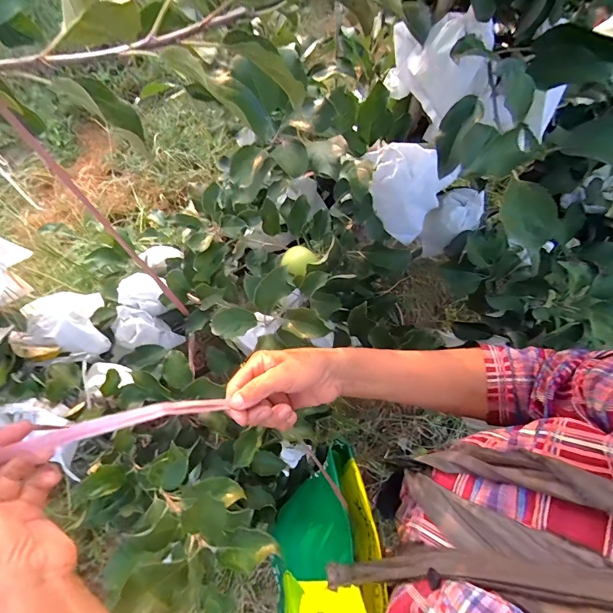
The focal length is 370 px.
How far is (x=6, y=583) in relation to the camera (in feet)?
0.735

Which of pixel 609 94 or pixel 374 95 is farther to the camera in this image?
pixel 609 94

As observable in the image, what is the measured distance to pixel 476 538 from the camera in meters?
0.262

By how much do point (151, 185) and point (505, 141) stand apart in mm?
1561

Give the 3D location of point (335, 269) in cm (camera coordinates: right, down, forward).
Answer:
(4.6, -5.7, 57.8)

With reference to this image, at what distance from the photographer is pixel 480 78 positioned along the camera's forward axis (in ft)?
1.236

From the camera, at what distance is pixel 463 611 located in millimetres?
229

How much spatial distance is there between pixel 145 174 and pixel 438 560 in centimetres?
168.2

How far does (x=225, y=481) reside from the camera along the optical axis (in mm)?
455

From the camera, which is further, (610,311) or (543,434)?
(610,311)

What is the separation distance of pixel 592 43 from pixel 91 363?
2.402 ft

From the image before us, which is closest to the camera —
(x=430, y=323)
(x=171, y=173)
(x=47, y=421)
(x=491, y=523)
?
(x=491, y=523)

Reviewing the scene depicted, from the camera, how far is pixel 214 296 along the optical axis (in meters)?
0.642

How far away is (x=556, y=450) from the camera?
251mm

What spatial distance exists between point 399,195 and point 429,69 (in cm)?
14.3

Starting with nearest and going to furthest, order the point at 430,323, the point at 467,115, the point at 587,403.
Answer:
the point at 587,403
the point at 467,115
the point at 430,323

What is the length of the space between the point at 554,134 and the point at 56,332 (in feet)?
2.875

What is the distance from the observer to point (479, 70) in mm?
369

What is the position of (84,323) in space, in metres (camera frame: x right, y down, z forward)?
(-0.361, 0.028, 0.599)

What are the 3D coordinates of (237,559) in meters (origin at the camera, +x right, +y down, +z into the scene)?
(-0.068, 0.252, 0.365)

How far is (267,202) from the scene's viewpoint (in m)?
0.565

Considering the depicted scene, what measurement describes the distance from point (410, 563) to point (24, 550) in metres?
0.287

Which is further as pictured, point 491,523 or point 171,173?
point 171,173
